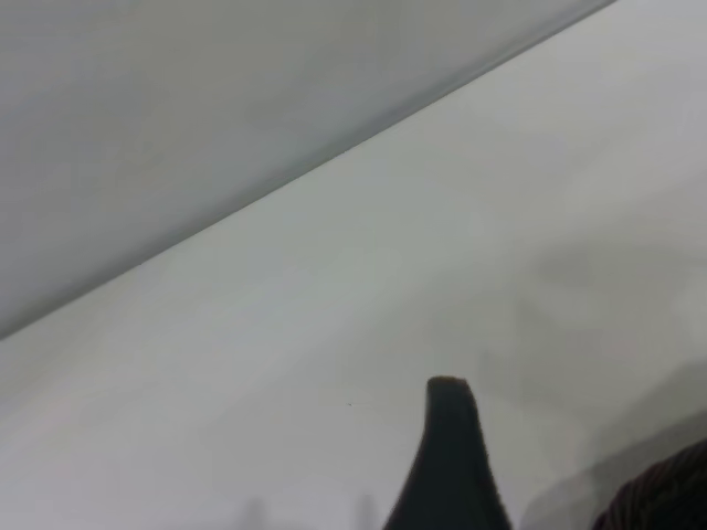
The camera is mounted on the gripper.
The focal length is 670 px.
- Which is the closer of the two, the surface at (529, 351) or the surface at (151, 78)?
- The surface at (151, 78)
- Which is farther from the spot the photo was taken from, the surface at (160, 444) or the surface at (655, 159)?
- The surface at (655, 159)
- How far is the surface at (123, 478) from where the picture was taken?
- 40.3cm
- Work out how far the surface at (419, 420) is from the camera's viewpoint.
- 43.0cm
